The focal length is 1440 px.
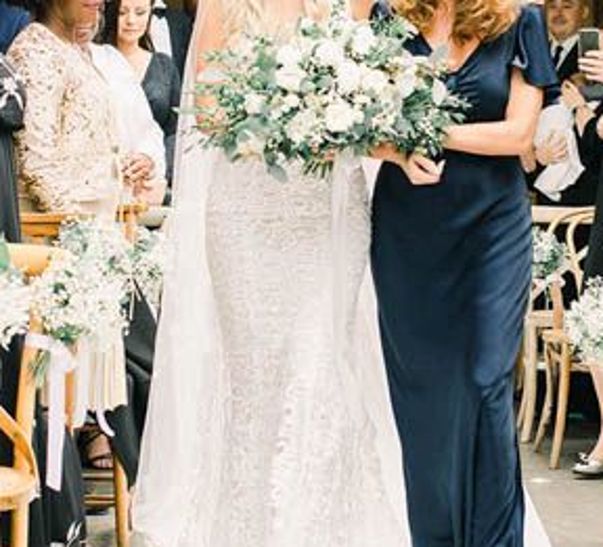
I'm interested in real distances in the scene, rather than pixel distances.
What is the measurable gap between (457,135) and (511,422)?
0.78 m

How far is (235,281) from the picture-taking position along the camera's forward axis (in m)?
3.93

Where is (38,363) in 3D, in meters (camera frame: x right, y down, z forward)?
(-0.60, 0.20, 3.32)

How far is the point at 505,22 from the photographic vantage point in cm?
379

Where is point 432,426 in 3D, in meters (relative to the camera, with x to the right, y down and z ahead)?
(0.35, 0.41, 3.87)

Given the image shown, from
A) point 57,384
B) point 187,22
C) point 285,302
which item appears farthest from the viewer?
point 187,22

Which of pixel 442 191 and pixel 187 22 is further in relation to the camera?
pixel 187 22

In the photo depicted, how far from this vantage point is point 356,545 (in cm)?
432

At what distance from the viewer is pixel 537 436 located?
21.7 feet

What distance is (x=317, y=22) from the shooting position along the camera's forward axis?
12.6 feet

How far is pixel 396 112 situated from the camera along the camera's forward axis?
11.7 ft

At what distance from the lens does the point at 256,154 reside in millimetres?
3704

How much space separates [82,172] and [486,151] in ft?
3.98

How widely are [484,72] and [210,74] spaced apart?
0.73 metres

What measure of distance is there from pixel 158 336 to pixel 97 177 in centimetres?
67

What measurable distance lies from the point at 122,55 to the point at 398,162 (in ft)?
7.60

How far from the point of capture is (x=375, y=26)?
12.5ft

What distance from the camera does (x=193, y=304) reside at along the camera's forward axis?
4383mm

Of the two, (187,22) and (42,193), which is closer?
(42,193)

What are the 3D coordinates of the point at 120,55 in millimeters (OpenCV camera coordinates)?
(-706, -850, 5613)

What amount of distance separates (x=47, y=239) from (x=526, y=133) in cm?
131

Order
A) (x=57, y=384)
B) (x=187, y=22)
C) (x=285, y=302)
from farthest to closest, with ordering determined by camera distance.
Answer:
(x=187, y=22) > (x=285, y=302) > (x=57, y=384)

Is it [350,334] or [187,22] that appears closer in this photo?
[350,334]
